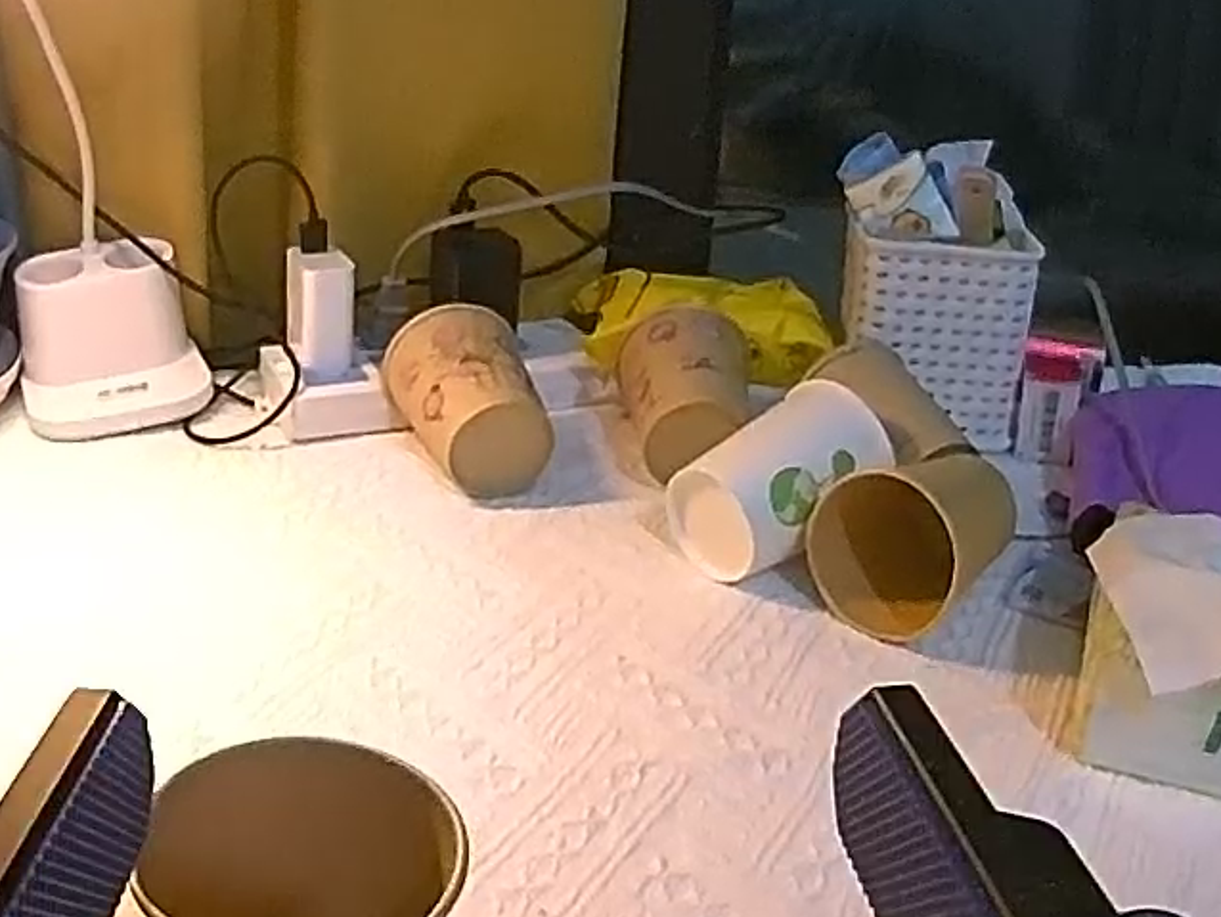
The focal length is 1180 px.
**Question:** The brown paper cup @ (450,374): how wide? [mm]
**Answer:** 59 mm

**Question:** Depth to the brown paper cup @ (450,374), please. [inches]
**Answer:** 22.0 in

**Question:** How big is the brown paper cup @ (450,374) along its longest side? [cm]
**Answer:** 10.2 cm

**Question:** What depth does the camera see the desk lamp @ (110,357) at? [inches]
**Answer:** 24.5 in

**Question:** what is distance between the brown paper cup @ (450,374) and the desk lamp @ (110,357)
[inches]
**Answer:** 7.9 in

